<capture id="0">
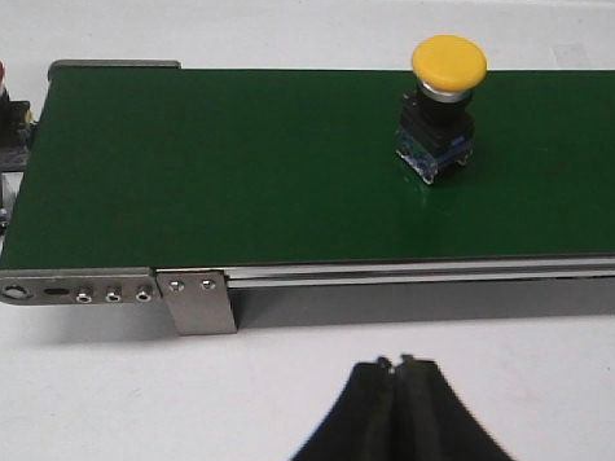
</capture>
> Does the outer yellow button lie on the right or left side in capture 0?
right
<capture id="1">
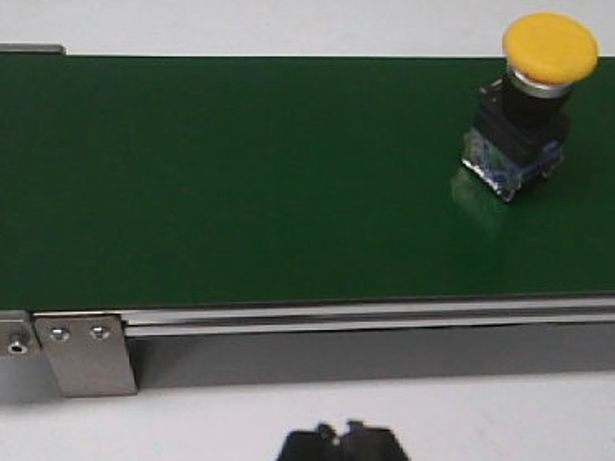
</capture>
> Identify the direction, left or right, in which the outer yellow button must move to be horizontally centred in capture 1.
left
